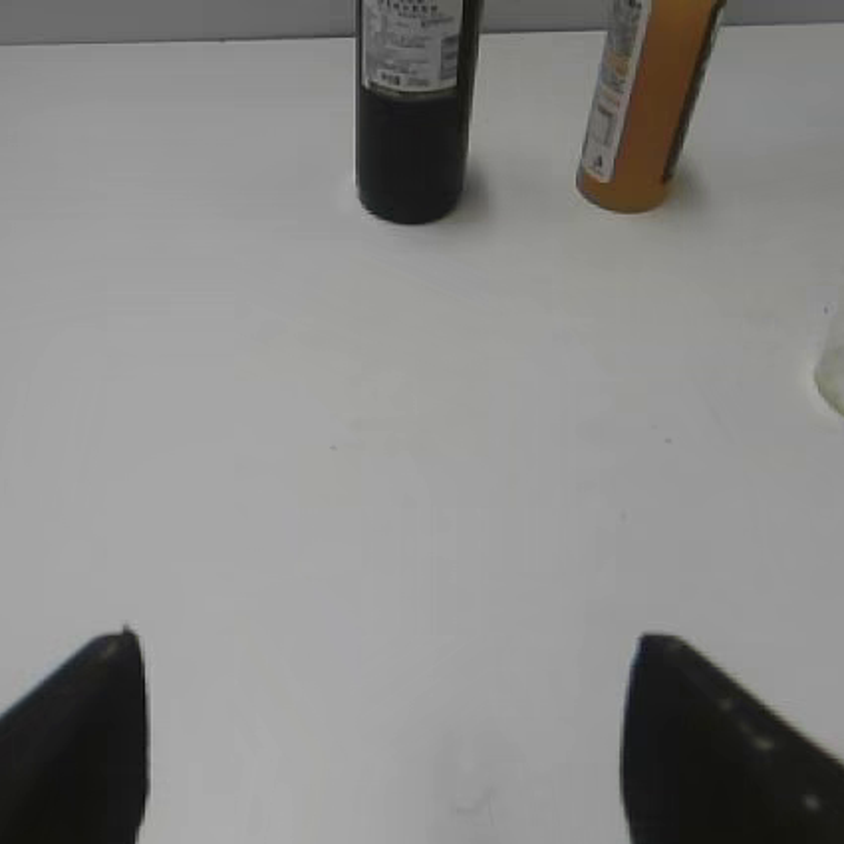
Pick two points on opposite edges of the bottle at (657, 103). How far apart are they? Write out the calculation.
Actual size ≈ 4.7 cm
Edges: (596, 91), (692, 110)
Size in pixels = sqrt((692 - 596)^2 + (110 - 91)^2) = 98 px
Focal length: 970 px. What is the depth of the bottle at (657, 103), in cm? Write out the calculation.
Distance from the camera = focal length * actual size / size in pixels = 970 * 4.7 / 98 = 46.5 cm
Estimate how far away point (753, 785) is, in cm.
8.5
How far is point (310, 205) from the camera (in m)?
0.530
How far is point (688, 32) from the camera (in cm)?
45.0
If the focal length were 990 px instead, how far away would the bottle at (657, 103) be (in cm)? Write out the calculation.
Distance from the camera = focal length * actual size / size in pixels = 990 * 4.7 / 98 = 47.5 cm
